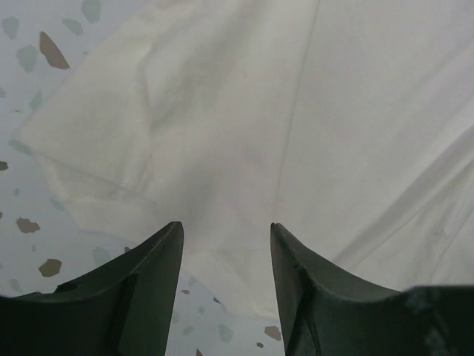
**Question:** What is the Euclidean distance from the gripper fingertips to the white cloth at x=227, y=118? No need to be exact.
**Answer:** 4 inches in a straight line.

